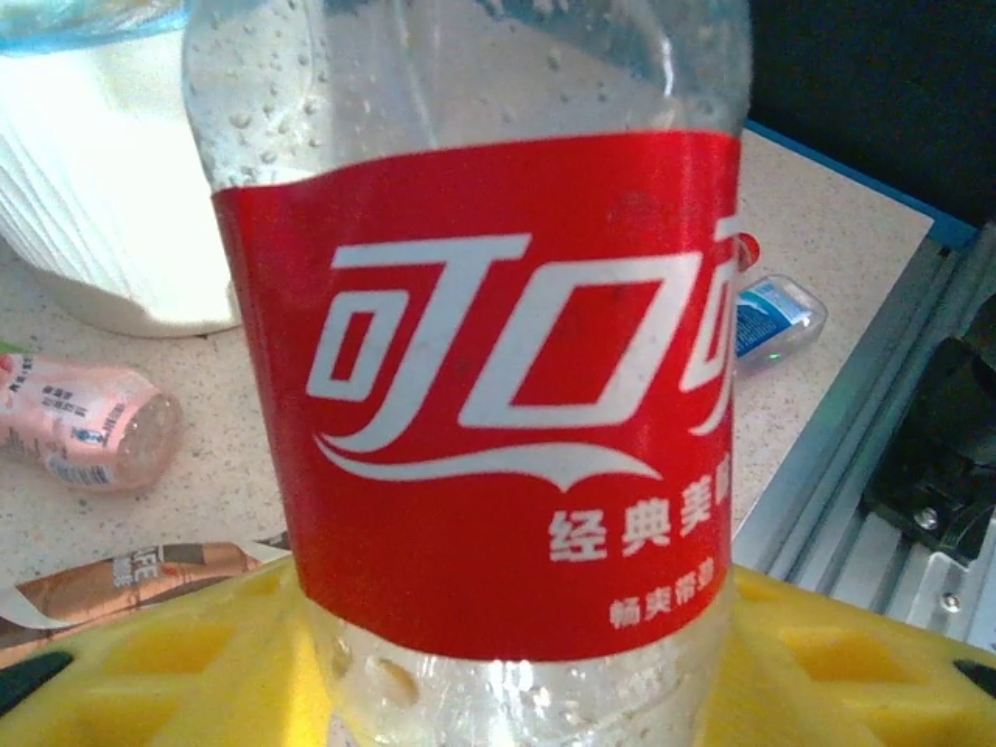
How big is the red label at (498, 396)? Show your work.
Real span ≈ 4.9 cm
Edges: (475, 149), (523, 657)
Span in the image = √((523 - 475)² + (657 - 149)²) = 510 px
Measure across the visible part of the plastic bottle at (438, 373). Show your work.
Real span ≈ 5.1 cm
Edges: (257, 373), (730, 373)
Span in the image = 730 - 257 = 473 px
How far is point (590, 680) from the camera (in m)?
0.06
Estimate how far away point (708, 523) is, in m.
0.07
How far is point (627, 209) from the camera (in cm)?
5.1
